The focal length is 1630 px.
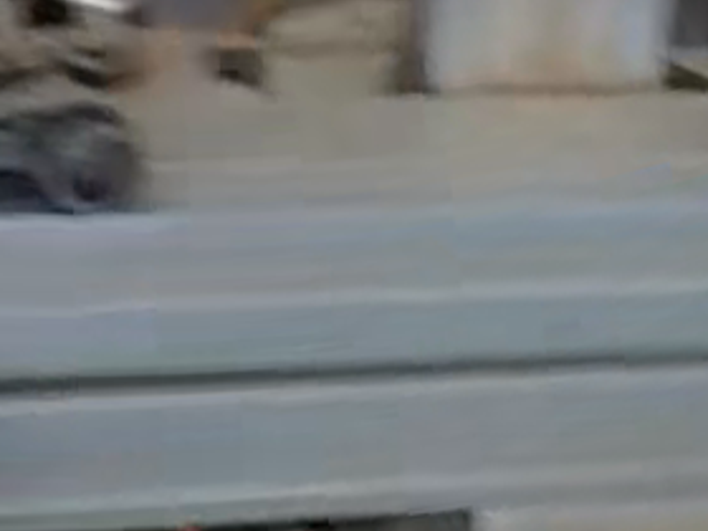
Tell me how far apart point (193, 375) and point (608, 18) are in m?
0.14

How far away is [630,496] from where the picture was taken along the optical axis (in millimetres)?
457

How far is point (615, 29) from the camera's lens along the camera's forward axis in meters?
0.42

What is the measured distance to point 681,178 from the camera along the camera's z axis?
0.39m

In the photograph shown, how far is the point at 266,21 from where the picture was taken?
1.766 ft

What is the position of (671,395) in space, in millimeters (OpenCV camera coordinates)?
(85, 35, 436)

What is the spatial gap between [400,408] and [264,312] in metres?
0.05

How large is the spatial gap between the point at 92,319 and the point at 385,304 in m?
0.07

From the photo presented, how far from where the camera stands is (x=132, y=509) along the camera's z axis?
0.44m

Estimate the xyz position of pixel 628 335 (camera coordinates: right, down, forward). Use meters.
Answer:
(0.071, 0.018, 0.422)

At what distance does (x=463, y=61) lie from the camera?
1.400 ft

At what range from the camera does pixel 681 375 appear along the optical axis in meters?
0.43

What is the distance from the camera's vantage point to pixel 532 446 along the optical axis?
44.0cm

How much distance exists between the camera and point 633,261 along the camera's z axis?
40.4 centimetres

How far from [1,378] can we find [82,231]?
52 millimetres

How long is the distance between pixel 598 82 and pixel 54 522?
18.1 centimetres

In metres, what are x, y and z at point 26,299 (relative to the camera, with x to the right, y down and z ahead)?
(-0.075, 0.007, 0.393)
